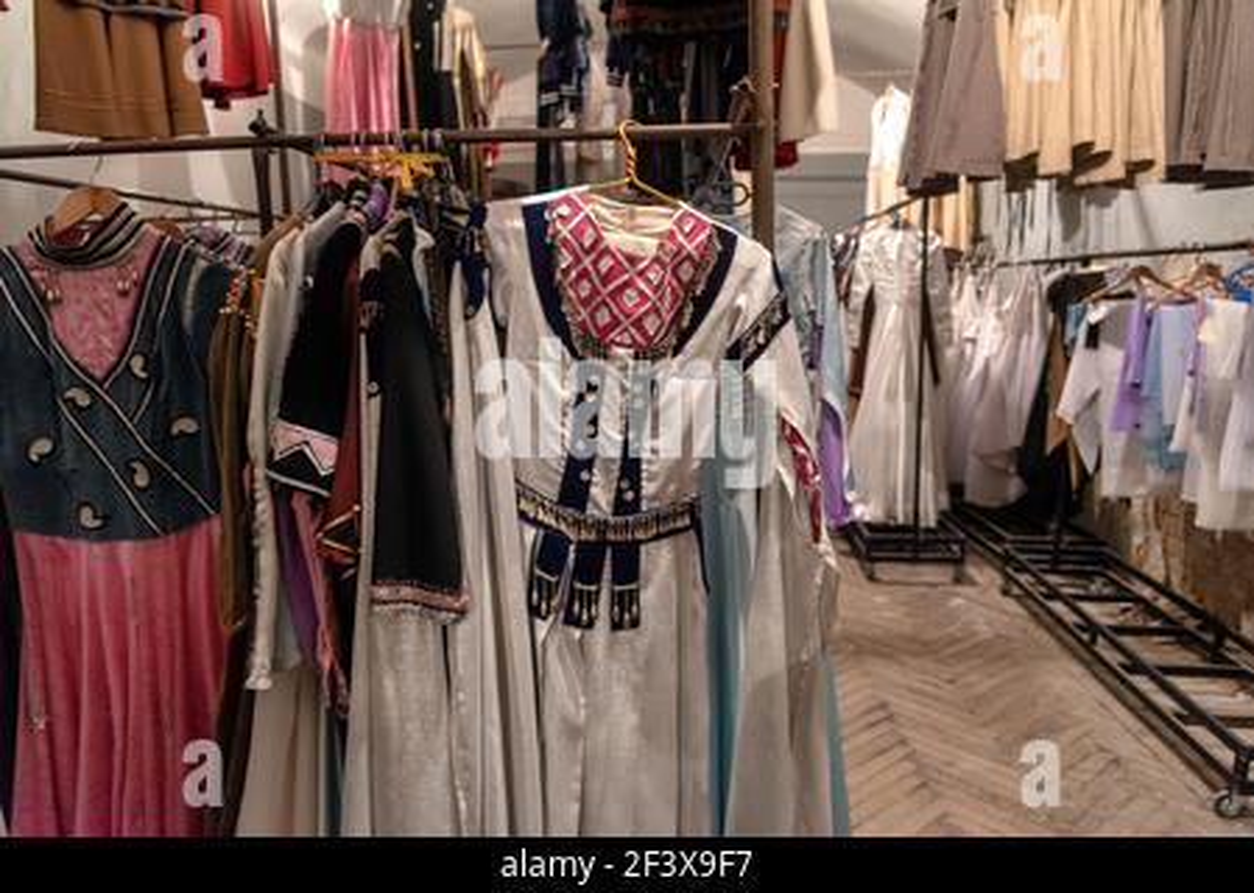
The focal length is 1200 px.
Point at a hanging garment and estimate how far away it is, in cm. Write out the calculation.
Pixel: (646, 520)
Endpoints: (590, 196), (691, 833)
Size in the image = √((691 − 590)² + (833 − 196)²) = 645 px
Actual size ≈ 110.7 cm
Depth = focal length × actual size ÷ size in the image = 1200 × 110.7 ÷ 645 = 206.0 cm
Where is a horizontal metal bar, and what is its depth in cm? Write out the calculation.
Pixel: (1129, 255)
Endpoints: (998, 263), (1252, 244)
Size in the image = √((1252 − 998)² + (263 − 244)²) = 255 px
Actual size ≈ 93.0 cm
Depth = focal length × actual size ÷ size in the image = 1200 × 93.0 ÷ 255 = 437.6 cm
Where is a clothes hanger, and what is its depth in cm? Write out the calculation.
Pixel: (632, 174)
Endpoints: (618, 126), (663, 205)
Size in the image = √((663 − 618)² + (205 − 126)²) = 91 px
Actual size ≈ 15.6 cm
Depth = focal length × actual size ÷ size in the image = 1200 × 15.6 ÷ 91 = 205.7 cm
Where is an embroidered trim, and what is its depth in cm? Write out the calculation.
Pixel: (607, 523)
Endpoints: (520, 514), (694, 526)
Size in the image = √((694 − 520)² + (526 − 514)²) = 174 px
Actual size ≈ 29.8 cm
Depth = focal length × actual size ÷ size in the image = 1200 × 29.8 ÷ 174 = 205.5 cm
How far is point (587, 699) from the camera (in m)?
2.071
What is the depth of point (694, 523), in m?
2.104
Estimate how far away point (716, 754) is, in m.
2.131
